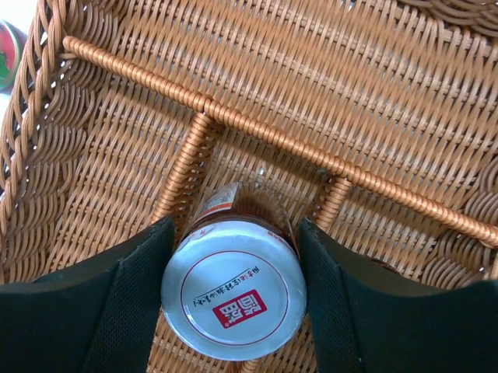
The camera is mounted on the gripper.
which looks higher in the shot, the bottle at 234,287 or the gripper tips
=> the gripper tips
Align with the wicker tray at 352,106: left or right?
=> right
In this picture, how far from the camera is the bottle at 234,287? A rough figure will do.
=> 4 inches
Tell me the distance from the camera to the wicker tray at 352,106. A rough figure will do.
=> 8 inches
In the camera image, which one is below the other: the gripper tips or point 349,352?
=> point 349,352
